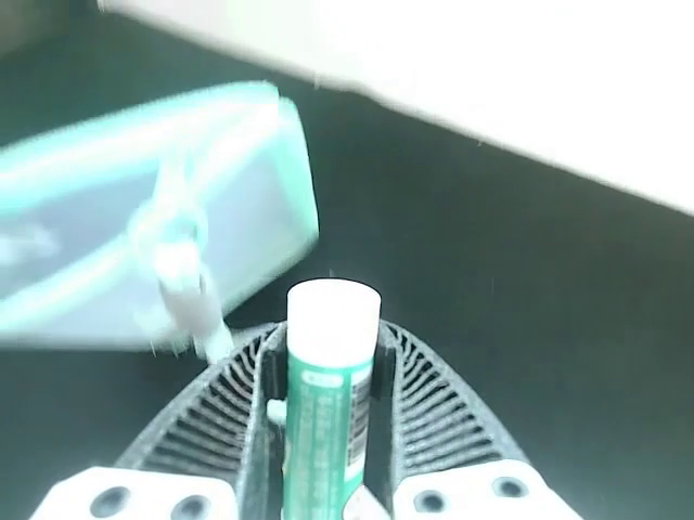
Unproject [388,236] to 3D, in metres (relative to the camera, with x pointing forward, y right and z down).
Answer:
(0.408, 0.037, -0.014)

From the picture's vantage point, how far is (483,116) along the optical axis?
1.550 ft

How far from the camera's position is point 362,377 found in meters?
0.124

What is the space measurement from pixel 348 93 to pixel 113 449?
0.390 meters

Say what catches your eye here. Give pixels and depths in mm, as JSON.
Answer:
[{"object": "white-capped green tube", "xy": [329, 367], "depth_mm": 119}, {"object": "white-capped green glue stick", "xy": [329, 418], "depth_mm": 123}]

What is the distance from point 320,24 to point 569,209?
315mm

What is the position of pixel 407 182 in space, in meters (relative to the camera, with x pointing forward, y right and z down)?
(0.443, 0.057, -0.064)

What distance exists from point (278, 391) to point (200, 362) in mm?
249

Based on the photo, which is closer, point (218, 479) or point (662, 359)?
point (218, 479)

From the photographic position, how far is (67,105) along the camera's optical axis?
54.6 cm

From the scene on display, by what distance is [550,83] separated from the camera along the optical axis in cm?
42.7

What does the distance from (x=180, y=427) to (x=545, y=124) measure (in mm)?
444

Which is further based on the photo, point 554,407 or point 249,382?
point 554,407

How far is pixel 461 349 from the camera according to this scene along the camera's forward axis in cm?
34.6

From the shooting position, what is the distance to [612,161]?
1.427 feet

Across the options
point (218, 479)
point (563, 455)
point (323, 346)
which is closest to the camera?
point (218, 479)

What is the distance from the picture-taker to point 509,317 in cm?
35.8

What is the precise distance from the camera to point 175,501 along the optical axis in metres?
0.072
